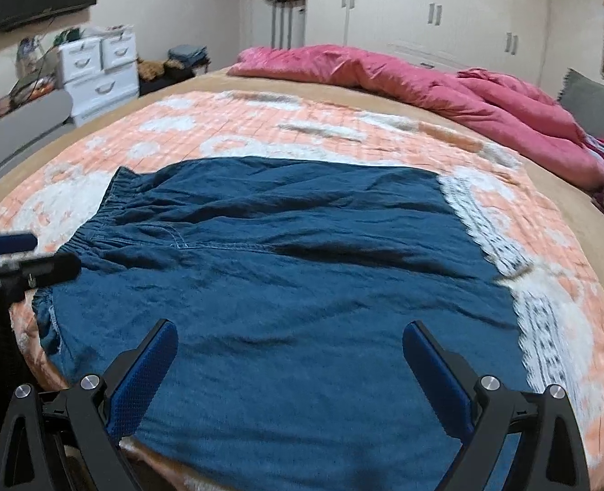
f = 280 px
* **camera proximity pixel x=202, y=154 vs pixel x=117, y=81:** pixel x=202, y=154
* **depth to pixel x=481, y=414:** 53 mm
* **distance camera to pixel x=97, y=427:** 43 mm
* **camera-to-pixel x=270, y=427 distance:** 141 mm
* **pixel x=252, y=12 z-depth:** 2447 mm
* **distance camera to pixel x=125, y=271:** 212 mm
